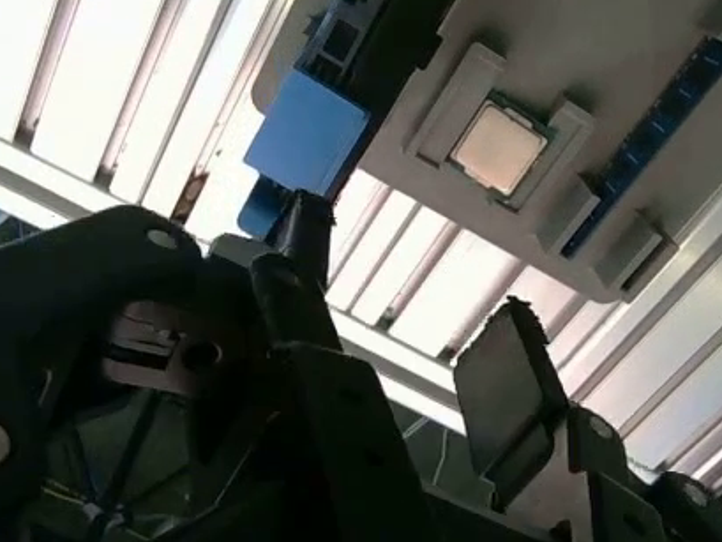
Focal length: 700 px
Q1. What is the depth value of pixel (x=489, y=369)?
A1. ~14.2cm

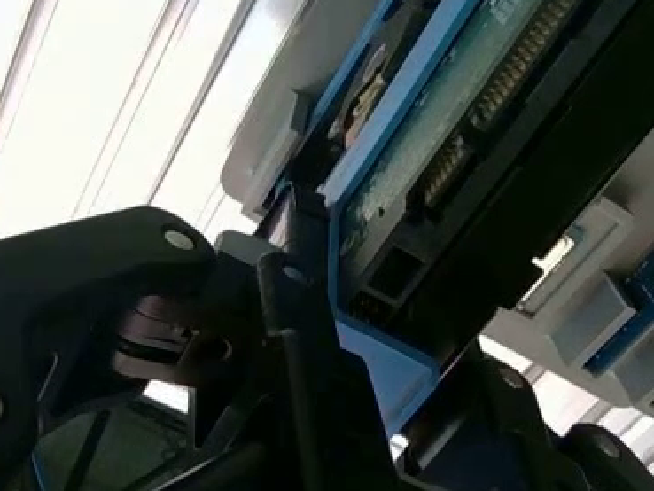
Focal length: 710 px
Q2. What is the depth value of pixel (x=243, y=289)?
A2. ~11.4cm

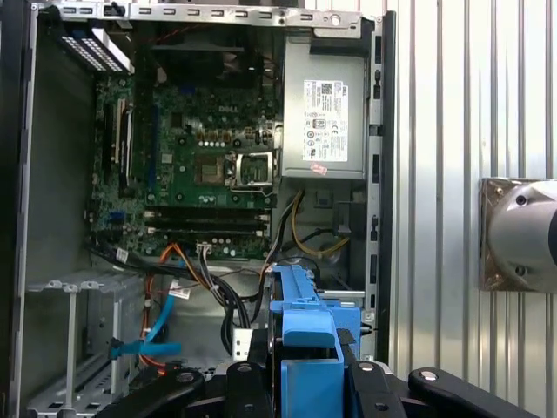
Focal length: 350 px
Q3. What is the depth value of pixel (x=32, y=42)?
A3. ~31.4cm

